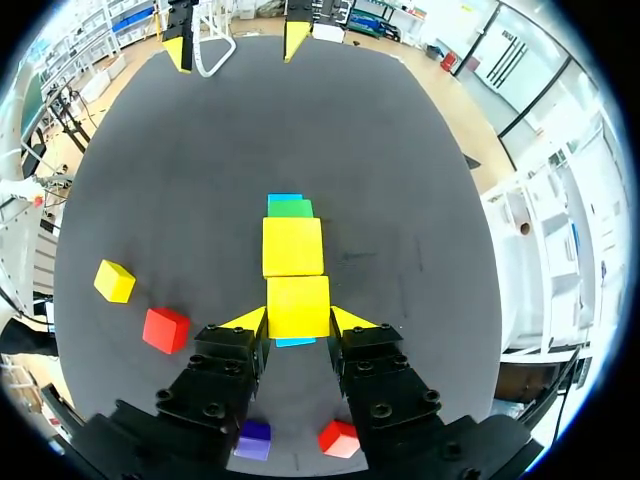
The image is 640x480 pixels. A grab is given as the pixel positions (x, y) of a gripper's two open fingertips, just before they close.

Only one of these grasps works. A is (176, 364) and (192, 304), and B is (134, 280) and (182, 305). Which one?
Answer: A

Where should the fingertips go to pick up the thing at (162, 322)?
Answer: [[164, 364], [176, 289]]

